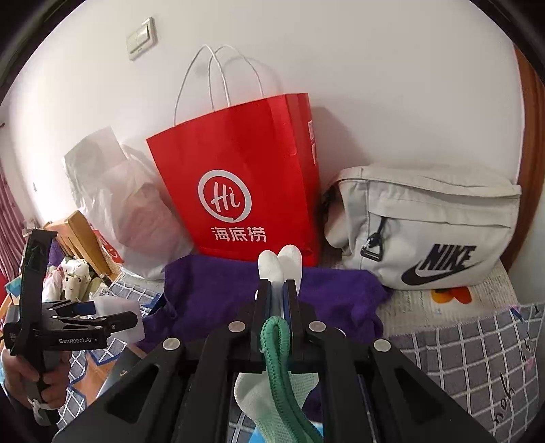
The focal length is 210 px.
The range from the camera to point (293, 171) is 9.6 inches.
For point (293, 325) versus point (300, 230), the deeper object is point (300, 230).
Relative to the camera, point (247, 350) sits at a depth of 2.7 inches.
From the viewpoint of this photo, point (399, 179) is 8.7 inches away.
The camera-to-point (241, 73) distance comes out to 10.9 inches.
